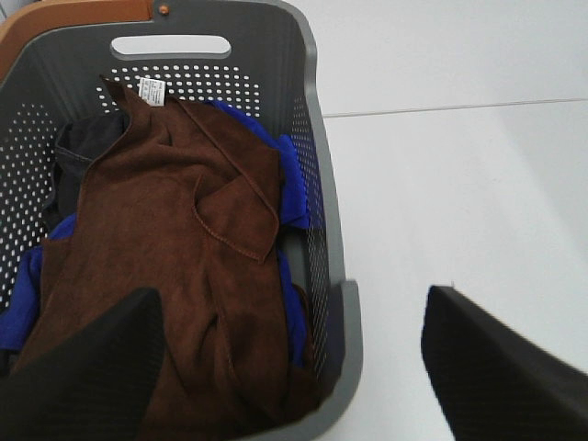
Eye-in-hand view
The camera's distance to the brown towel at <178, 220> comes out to 15 inches.
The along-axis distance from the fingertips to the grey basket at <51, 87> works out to 14 inches.
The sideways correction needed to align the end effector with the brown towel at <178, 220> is 4 inches to the left.
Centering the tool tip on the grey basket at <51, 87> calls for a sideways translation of 9 inches to the left.
